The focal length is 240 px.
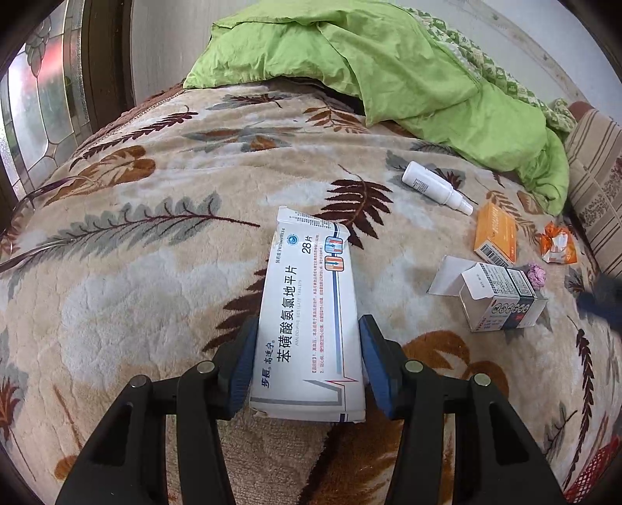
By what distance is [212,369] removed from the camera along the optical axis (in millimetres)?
75

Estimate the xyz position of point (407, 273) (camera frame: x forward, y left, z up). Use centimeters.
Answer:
(17.1, -7.3, -1.1)

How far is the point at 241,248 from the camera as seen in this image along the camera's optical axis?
0.16 m

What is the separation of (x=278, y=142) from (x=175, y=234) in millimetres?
178

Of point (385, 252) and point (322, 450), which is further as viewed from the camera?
point (385, 252)

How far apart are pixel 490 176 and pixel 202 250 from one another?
1.798 feet

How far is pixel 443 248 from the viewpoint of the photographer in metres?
0.20

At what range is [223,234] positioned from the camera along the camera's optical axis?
16.2cm

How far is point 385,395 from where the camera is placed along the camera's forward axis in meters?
0.07

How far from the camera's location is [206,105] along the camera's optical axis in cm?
35.0

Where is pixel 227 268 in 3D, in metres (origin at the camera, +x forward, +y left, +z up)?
(0.144, 0.052, -0.006)

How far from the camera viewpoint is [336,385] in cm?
9.8

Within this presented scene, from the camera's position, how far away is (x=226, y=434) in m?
0.08

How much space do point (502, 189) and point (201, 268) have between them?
539 mm

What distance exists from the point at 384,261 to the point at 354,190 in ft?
0.29

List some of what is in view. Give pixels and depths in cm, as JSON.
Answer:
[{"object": "bed", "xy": [156, 272], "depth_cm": 13.1}, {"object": "white tablet box", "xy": [311, 311], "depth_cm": 11.9}]

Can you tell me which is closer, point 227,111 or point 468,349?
point 468,349
